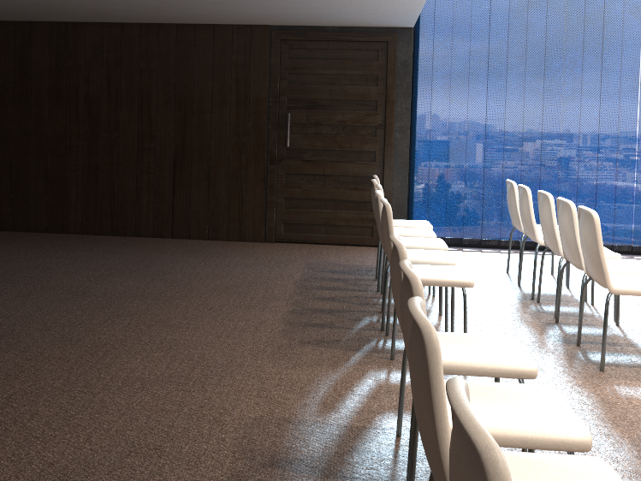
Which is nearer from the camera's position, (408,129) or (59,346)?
(59,346)

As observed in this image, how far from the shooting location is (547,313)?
5703mm

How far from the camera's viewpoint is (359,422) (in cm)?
349

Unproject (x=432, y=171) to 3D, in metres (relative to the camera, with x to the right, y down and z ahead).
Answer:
(1.27, -0.79, 8.54)

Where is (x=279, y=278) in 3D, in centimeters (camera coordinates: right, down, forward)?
(-36, 32, 659)

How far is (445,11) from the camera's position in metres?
8.29

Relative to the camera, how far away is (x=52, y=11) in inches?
297

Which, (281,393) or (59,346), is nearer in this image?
(281,393)

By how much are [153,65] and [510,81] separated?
4.03 m

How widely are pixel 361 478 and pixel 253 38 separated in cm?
619

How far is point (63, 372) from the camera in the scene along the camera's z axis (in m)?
3.96

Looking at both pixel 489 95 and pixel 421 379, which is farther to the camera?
pixel 489 95

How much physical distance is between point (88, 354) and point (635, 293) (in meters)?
3.09

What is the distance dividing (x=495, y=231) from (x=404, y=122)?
1.63 m

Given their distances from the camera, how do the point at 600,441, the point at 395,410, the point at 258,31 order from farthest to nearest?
the point at 258,31 > the point at 395,410 > the point at 600,441

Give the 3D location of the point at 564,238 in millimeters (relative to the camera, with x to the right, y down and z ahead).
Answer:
(1610, -22, 5066)

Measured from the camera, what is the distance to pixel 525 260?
801cm

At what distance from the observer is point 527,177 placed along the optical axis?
335 inches

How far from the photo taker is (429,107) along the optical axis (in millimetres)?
8473

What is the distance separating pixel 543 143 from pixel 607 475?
6.89 metres

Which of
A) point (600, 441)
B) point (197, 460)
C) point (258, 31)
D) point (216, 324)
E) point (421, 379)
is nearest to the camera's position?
point (421, 379)

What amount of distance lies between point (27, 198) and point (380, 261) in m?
4.65

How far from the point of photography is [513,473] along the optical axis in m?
1.99
